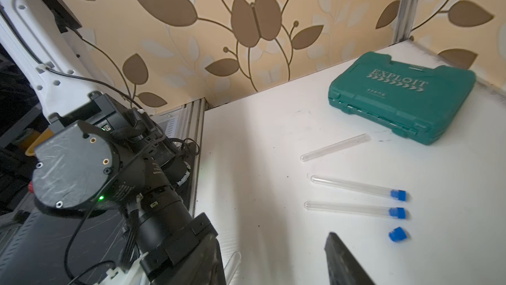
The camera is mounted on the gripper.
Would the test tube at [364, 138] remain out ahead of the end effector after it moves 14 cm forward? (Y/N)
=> Y
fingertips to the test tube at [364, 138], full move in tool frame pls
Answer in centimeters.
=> It's 21.1 cm right, 9.7 cm down and 31.1 cm forward.
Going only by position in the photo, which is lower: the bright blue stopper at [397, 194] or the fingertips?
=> The fingertips are lower in the photo.
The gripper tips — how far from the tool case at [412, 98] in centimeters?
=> roughly 43.1 cm
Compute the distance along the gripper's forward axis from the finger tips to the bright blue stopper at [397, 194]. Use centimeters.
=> That'd be 18.8 cm.
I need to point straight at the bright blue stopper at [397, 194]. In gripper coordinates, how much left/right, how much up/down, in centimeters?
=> It's 22.2 cm right and 13.6 cm down.
